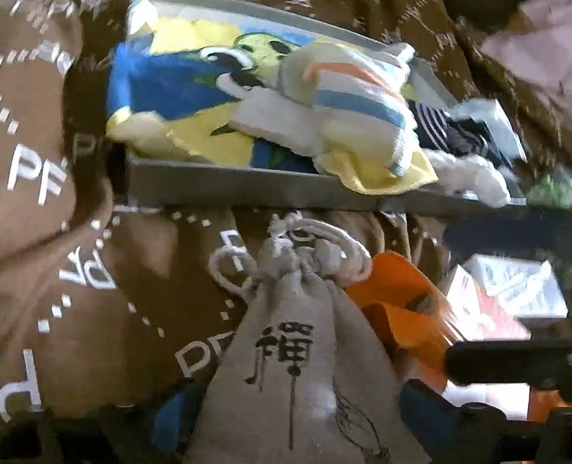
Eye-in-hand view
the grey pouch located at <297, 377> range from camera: 5.1 inches.
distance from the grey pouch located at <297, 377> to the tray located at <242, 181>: 4.7 inches.
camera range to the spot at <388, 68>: 10.2 inches.
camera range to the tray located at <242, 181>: 8.5 inches.
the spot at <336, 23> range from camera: 18.2 inches.
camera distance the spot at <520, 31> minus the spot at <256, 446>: 20.0 inches.
